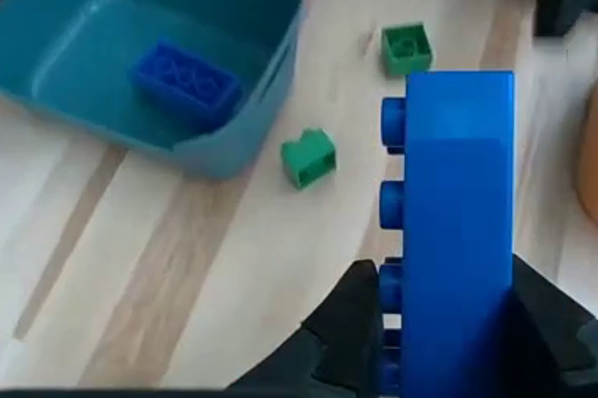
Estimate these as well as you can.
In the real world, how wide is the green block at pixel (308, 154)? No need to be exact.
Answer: Around 4 cm
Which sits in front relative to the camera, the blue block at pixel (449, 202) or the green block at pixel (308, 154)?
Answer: The blue block
